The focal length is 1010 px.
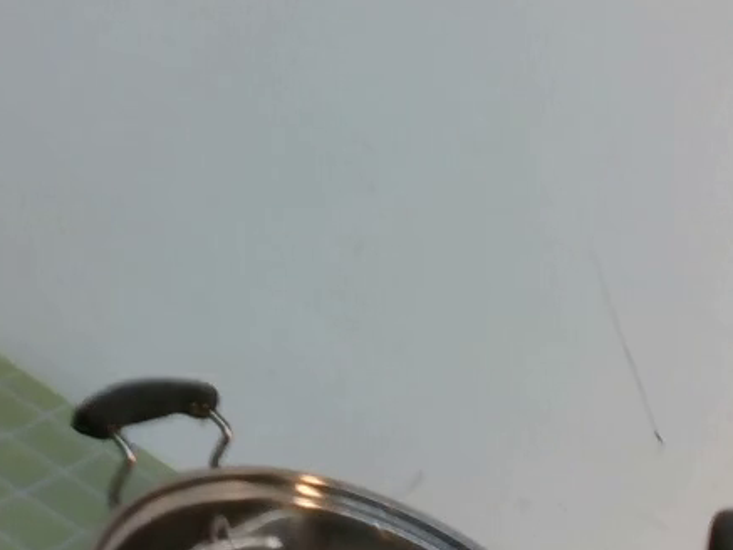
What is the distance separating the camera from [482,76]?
1.781 ft

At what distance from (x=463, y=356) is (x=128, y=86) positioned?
266 millimetres

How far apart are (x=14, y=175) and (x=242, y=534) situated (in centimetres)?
34.3

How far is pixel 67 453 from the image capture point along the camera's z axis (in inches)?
24.25

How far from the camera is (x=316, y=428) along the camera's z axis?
636 millimetres

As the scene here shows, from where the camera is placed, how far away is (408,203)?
0.575 metres

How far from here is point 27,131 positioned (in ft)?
2.208

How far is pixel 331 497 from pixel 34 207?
328 millimetres

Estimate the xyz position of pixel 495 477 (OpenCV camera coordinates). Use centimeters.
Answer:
(7.5, 11.8, 59.0)

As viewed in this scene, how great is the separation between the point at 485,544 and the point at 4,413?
303 millimetres

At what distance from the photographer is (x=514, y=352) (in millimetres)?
568

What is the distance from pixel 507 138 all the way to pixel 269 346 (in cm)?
20.2

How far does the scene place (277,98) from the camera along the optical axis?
1.958 feet

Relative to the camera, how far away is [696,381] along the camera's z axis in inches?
20.80

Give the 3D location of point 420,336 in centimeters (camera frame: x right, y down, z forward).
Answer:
(3.1, 3.6, 59.0)

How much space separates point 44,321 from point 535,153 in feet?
1.191

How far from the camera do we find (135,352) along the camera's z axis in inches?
26.69

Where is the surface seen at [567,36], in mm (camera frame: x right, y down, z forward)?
(102, -121, 520)
